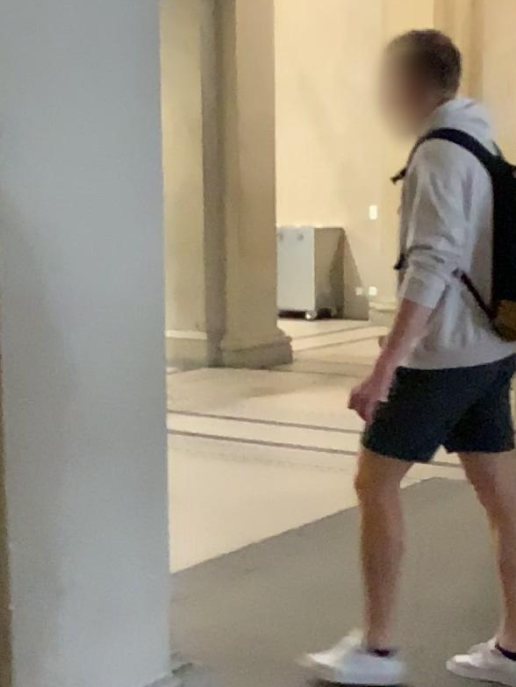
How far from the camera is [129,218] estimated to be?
3257 millimetres

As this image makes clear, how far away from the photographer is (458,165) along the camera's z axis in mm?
3873

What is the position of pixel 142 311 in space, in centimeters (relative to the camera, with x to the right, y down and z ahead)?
(-27, -8, 331)

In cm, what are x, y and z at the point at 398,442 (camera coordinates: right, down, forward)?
(40, 28, 393)

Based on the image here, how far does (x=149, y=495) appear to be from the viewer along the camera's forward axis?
339cm

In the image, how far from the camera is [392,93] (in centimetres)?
397

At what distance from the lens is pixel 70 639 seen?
320 cm

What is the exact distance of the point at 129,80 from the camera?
3.23m

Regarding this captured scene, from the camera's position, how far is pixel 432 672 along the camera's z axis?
4.18 meters

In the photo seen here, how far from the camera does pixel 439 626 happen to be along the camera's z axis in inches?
179

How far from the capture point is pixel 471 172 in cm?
386
